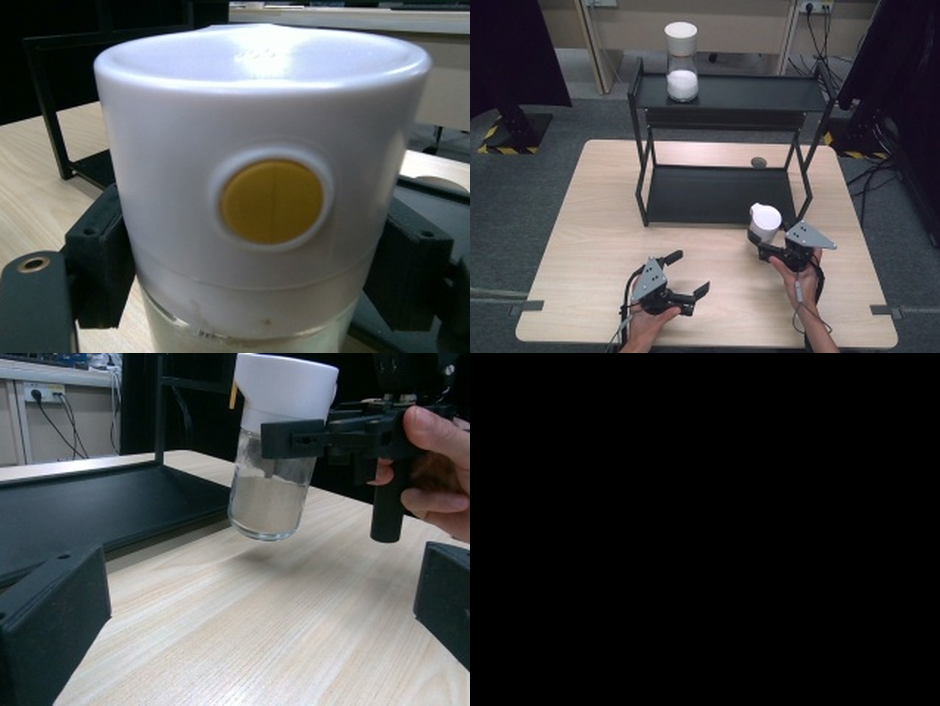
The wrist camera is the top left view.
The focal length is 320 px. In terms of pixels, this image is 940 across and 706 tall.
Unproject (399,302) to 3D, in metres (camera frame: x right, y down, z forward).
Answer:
(0.038, 0.029, 0.076)

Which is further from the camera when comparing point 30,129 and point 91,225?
point 30,129

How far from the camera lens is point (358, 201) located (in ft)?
0.191

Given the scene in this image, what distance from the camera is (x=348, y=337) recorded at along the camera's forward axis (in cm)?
18.2

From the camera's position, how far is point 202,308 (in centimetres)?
6.4

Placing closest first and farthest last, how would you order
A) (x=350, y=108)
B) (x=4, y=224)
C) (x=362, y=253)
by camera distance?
(x=350, y=108) < (x=362, y=253) < (x=4, y=224)

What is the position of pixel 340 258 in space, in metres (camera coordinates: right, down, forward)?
(0.020, 0.016, 0.064)

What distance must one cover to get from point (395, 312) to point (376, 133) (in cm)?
4.9

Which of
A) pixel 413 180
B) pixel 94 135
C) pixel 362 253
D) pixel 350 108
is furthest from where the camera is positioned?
pixel 94 135

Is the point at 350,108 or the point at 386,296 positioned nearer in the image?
the point at 350,108

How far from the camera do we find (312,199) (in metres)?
0.052

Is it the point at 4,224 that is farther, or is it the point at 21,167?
the point at 21,167

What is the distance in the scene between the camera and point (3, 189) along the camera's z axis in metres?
0.300

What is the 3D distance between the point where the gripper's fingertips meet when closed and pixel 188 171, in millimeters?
64

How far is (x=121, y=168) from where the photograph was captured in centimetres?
6.0

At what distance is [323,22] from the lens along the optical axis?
56.52 inches

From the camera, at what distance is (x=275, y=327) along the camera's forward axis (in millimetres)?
65

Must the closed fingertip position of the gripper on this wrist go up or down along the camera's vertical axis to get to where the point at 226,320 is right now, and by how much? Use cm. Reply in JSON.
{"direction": "down", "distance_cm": 2.2}

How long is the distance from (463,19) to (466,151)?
3.008 ft

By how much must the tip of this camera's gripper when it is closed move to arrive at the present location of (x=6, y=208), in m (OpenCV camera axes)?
(-0.208, 0.022, 0.161)

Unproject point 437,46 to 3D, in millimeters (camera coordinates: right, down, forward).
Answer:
(782, -506, 1297)

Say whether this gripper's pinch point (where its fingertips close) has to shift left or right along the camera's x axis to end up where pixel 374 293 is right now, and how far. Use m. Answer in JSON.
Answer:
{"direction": "right", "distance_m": 0.036}

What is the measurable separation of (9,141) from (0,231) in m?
0.207

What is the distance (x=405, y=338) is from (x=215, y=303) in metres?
0.157

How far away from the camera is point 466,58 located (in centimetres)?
126.1

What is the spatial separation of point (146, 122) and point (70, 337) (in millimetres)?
35

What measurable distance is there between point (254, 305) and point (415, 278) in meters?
0.037
